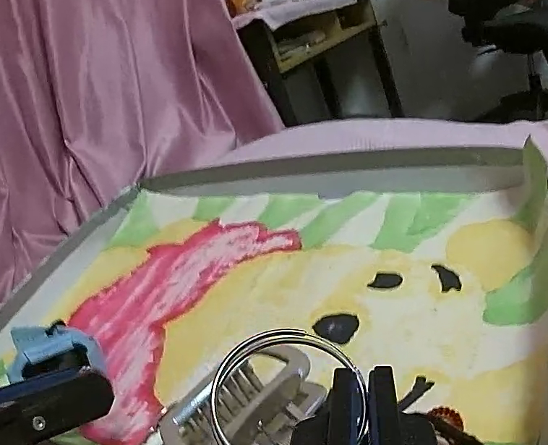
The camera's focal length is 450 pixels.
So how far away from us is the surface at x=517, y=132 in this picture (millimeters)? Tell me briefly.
Around 396 mm.
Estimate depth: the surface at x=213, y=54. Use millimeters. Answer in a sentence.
The surface at x=213, y=54 sits about 940 mm away.
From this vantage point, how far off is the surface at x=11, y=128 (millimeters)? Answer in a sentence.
It's about 754 mm away.
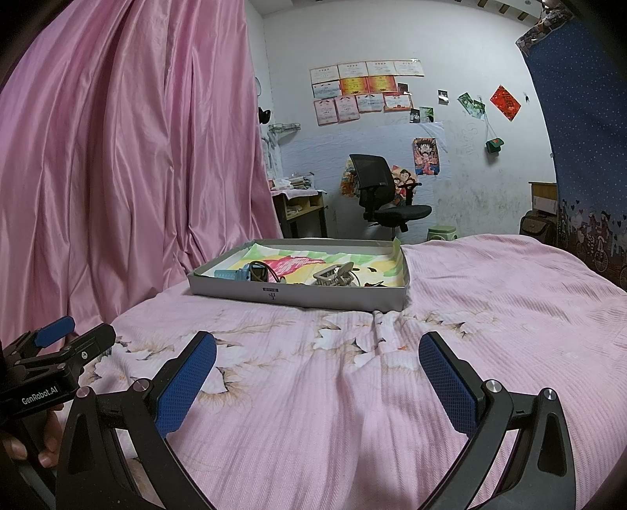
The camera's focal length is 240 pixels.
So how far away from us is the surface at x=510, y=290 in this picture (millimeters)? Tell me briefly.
Around 277 mm.
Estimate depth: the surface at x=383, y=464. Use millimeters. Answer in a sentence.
The surface at x=383, y=464 sits about 93 mm away.
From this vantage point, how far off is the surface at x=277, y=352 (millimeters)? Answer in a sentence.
It's about 222 mm away.
